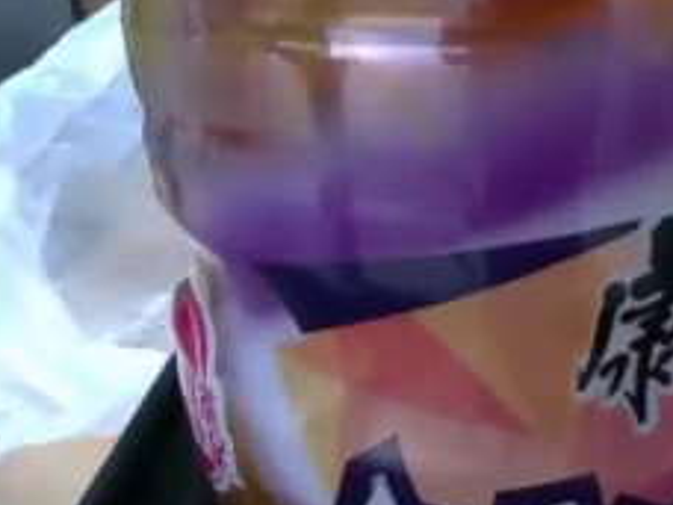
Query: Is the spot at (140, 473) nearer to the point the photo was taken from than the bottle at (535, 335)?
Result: no
